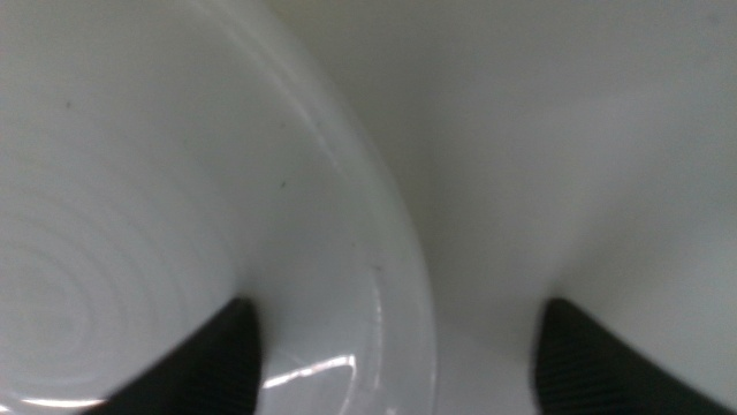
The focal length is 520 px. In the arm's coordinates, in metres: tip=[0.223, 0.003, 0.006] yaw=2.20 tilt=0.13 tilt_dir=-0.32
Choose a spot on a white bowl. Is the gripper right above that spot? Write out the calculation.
White bowl: at (137, 231)
Going straight down, the gripper lands at: (399, 331)
Gap right in the image ≈ -0.056 m
Gap up in the image ≈ 0.027 m
Image right, in the arm's axes = (cos(yaw), sin(yaw)) = (cos(2.20), sin(2.20)) = (-0.589, 0.808)
Image up, in the arm's axes = (-sin(yaw), cos(yaw)) = (-0.808, -0.589)
Move = gap right × image right + gap up × image up = -0.056 × (-0.589, 0.808) + 0.027 × (-0.808, -0.589) = (0.011, -0.061) m
New position = tip + move = (0.223, 0.003) + (0.011, -0.061) = (0.234, -0.058) m
Distance to move = √(0.011² + (-0.061)²) = 0.062 m
Lined up (within 0.02 m)? 0.062 ≥ 0.02, so no
